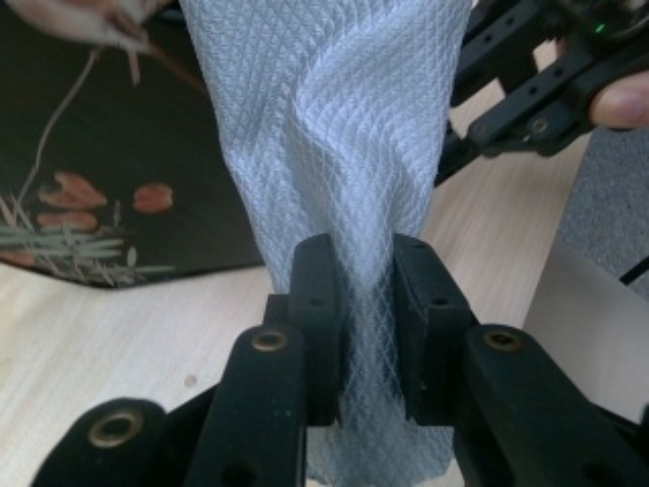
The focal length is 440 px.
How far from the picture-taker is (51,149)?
14.2cm

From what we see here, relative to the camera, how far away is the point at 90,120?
0.440 ft

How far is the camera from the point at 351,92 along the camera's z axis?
92 millimetres

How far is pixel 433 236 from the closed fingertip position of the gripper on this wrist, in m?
0.17

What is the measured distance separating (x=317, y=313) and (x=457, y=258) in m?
0.21

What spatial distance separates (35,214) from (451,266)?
0.21 meters

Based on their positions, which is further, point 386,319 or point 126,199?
point 126,199

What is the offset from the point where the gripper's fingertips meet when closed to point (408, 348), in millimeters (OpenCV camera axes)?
(8, 11, -34)

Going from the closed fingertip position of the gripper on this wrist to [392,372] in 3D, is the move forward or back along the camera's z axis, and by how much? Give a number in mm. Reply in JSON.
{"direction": "back", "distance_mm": 28}

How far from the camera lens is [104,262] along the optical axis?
212 mm

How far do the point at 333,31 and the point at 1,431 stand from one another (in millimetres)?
247

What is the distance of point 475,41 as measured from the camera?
191mm

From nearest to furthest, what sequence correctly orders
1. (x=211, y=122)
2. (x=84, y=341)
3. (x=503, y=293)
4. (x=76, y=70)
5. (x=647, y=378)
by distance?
(x=76, y=70), (x=211, y=122), (x=84, y=341), (x=503, y=293), (x=647, y=378)

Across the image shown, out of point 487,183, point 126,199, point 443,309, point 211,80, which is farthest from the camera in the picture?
point 487,183

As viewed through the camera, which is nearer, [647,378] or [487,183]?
[487,183]

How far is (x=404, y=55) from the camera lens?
9.5 centimetres

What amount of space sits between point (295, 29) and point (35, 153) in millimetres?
104

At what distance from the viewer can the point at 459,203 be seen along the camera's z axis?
11.02 inches

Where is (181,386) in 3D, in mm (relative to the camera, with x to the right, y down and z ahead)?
(-75, 75, 230)

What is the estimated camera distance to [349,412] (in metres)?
0.08

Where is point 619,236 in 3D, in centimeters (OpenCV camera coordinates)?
(68.4, -1.6, 102.6)

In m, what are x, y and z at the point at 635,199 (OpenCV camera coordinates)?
(0.748, -0.105, 1.064)

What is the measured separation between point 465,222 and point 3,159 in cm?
23.6

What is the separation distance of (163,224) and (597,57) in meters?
0.18

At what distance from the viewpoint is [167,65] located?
0.404 feet

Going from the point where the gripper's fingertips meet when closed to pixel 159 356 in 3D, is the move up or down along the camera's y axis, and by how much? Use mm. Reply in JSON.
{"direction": "down", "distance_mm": 53}

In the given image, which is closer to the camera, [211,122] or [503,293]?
[211,122]
